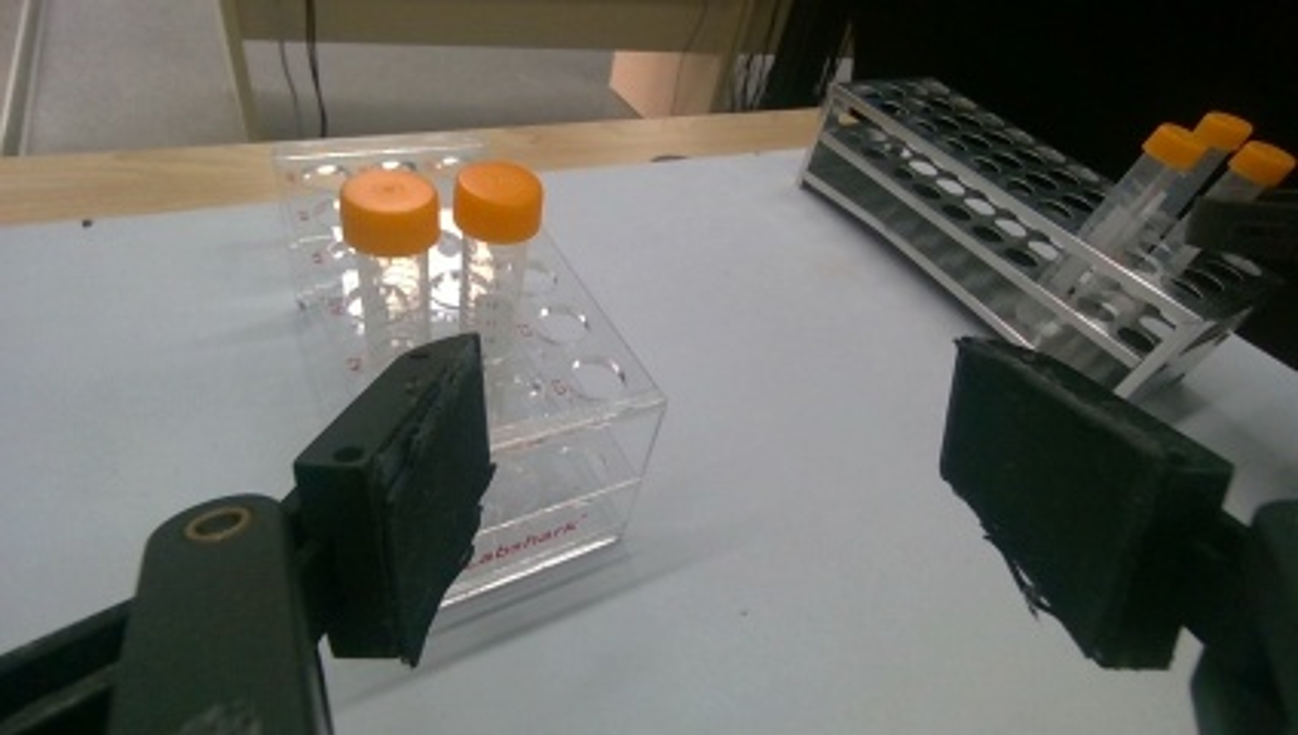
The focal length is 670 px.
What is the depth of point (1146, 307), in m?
0.309
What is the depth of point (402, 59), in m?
2.133
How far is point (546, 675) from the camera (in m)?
0.194
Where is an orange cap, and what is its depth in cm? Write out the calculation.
Pixel: (497, 188)
Endpoints: (454, 203), (540, 203)
Apparent size = 540 - 454 = 86 px
Real size ~ 2.0 cm
Depth = focal length * real size / apparent size = 670 * 2.0 / 86 = 15.6 cm
